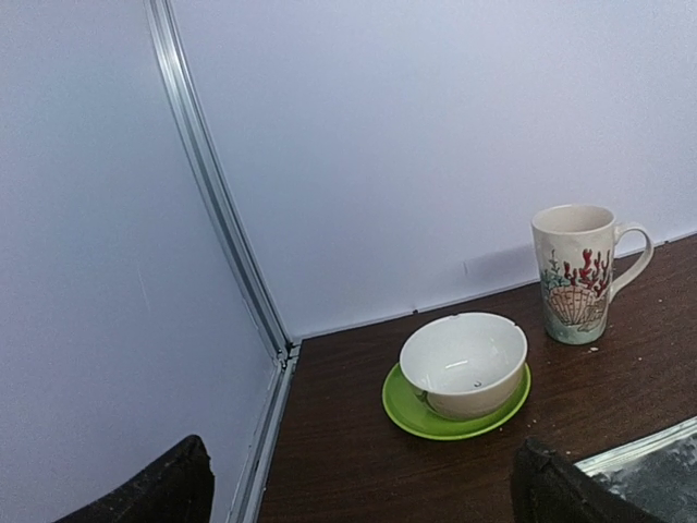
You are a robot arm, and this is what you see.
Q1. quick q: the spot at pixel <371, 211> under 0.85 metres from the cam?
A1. yes

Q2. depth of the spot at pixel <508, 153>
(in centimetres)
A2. approximately 47.4 centimetres

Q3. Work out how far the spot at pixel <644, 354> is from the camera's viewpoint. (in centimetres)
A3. approximately 30.1 centimetres

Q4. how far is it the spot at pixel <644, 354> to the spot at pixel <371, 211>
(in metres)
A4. approximately 0.396 metres

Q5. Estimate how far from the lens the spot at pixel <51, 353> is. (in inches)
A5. approximately 7.3 inches

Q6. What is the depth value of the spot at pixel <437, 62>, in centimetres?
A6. approximately 43.3 centimetres

